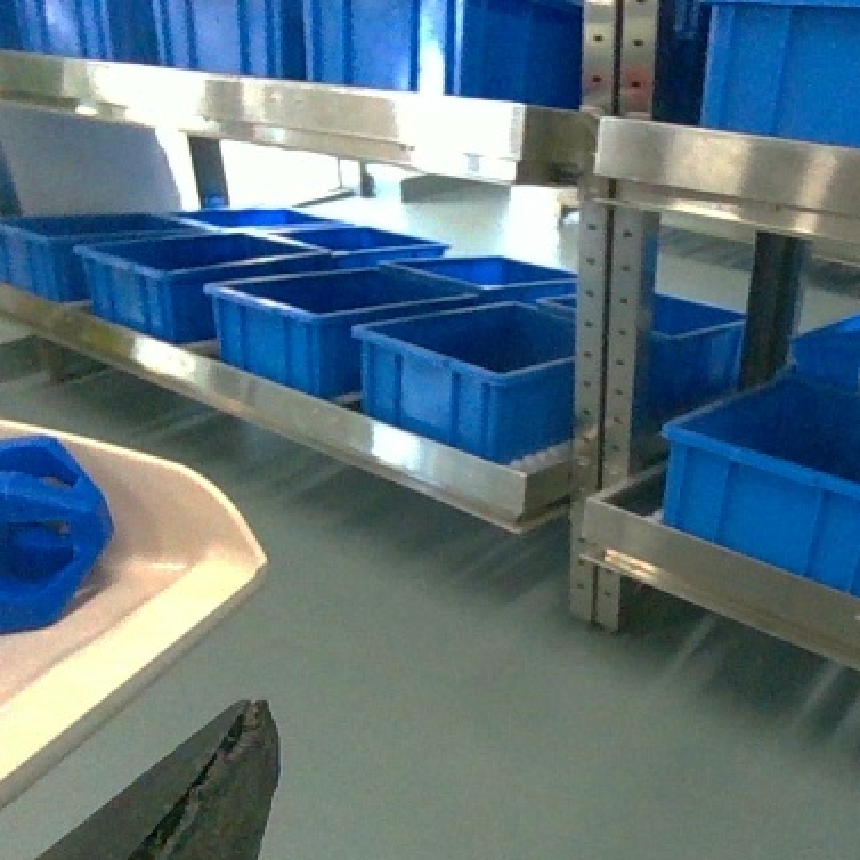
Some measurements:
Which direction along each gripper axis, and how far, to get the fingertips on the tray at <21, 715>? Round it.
15 cm left, then 9 cm down, then 10 cm forward
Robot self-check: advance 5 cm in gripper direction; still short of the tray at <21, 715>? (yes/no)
Yes
